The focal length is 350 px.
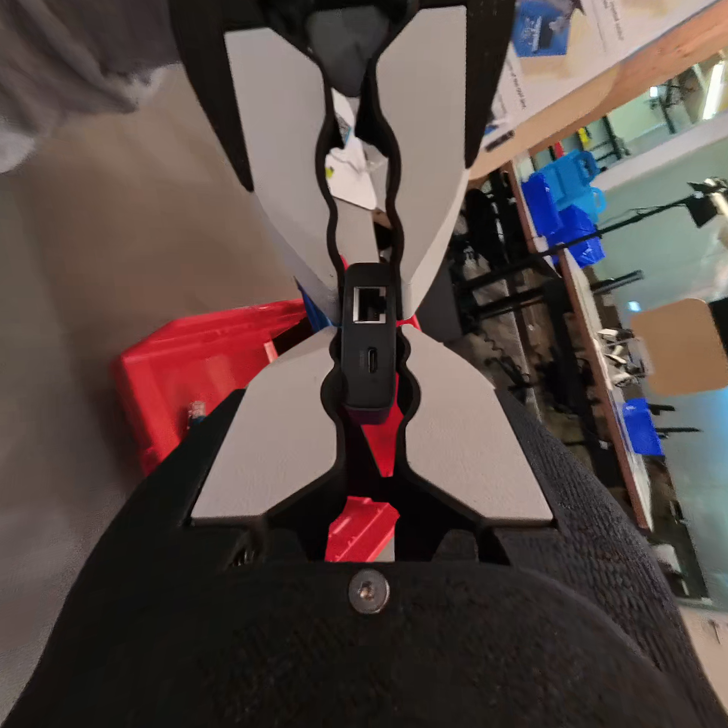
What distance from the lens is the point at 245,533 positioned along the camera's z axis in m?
0.064

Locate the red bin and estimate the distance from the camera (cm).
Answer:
(192, 367), 30.4 cm

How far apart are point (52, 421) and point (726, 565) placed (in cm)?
429.4

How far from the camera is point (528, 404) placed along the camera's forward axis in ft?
11.125

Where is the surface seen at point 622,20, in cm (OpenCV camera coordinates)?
(30.7, -40.9, 38.7)

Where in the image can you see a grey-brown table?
(94, 229)

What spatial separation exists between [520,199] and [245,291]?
1683mm

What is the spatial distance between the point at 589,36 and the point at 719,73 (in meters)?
4.332

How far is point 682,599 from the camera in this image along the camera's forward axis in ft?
9.916

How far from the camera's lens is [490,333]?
10.094ft

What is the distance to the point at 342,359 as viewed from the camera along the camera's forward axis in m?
0.114

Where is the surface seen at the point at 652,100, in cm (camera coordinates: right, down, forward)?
(289.6, -265.0, 329.0)

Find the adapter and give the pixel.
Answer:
[367,367]

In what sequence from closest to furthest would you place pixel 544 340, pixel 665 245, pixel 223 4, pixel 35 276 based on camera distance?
pixel 223 4 → pixel 35 276 → pixel 665 245 → pixel 544 340

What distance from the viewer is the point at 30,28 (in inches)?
5.65

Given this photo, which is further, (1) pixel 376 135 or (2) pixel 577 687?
(1) pixel 376 135

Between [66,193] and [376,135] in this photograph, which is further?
[66,193]

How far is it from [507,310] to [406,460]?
2905mm

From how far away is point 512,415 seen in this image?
0.086m

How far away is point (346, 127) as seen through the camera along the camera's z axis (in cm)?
56.9
